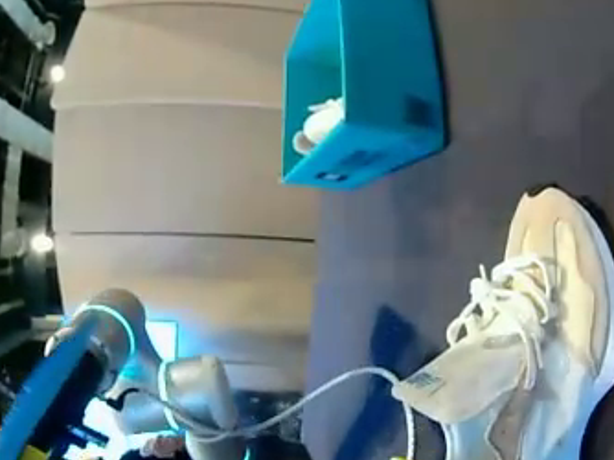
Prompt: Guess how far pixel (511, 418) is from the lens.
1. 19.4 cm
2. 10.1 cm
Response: 1

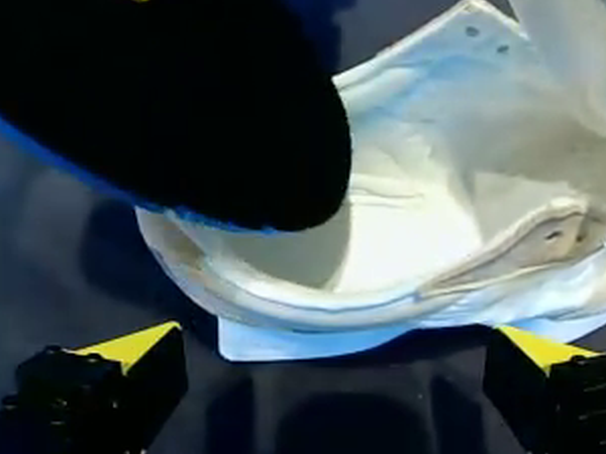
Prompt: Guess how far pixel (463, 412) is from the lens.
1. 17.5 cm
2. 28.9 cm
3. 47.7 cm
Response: 1

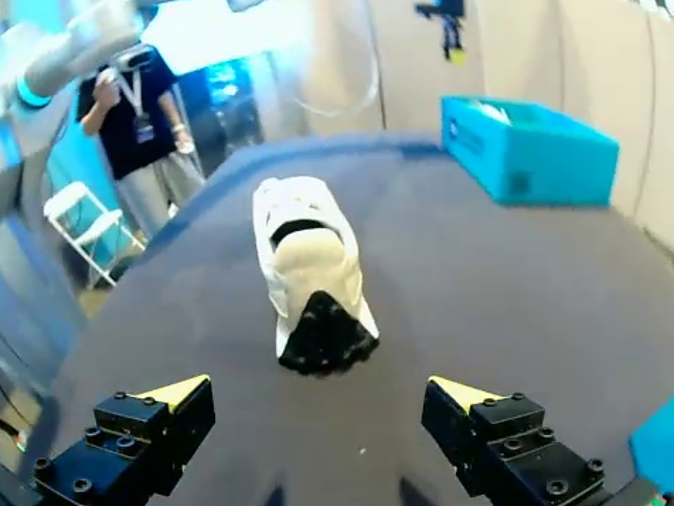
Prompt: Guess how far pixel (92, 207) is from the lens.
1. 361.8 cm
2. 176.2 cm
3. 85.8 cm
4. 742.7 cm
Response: 2

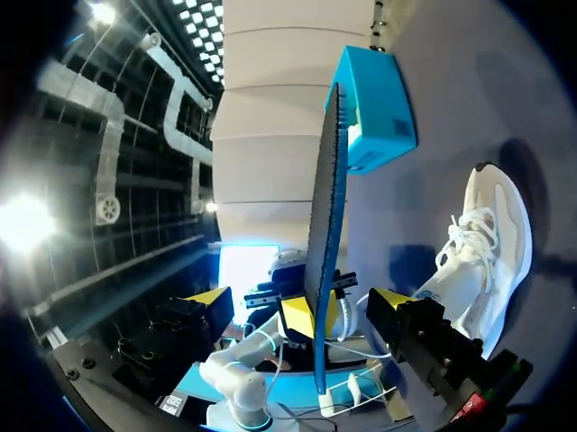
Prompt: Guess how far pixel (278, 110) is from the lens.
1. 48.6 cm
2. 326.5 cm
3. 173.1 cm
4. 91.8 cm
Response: 3

